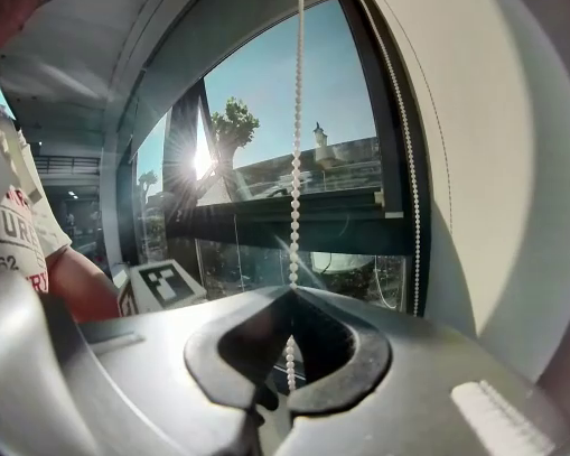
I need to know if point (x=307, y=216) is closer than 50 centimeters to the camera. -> yep
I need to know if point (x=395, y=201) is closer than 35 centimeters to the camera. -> yep
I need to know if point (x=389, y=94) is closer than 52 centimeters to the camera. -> yep
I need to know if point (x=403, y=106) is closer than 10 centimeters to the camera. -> nope
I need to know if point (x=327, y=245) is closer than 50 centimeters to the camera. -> yep
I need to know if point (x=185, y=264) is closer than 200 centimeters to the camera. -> yep
